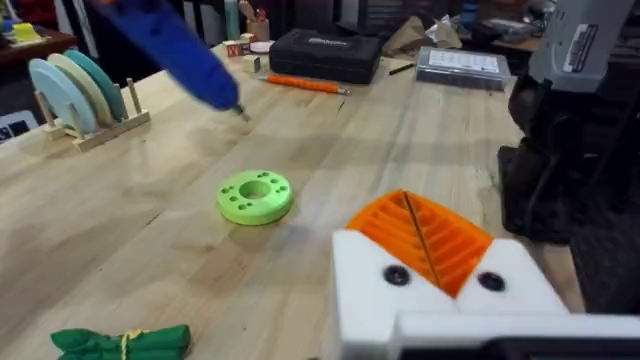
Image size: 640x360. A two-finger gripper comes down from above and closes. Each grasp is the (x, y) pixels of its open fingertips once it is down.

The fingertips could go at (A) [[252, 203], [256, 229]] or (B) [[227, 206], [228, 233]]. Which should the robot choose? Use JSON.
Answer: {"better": "A", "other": "finger_hits_object"}

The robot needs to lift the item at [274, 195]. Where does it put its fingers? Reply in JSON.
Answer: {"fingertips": [[215, 214], [293, 212]]}

